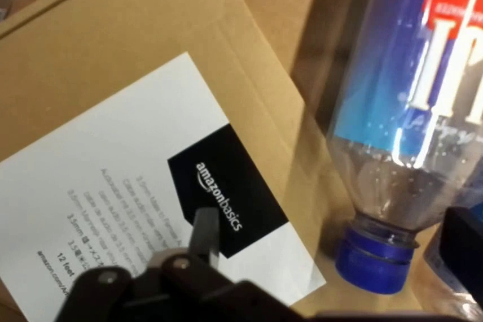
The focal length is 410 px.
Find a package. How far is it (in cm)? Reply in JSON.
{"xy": [135, 138], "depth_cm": 20.1}
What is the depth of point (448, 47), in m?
0.15
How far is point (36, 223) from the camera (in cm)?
20.2
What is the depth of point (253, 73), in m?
0.20
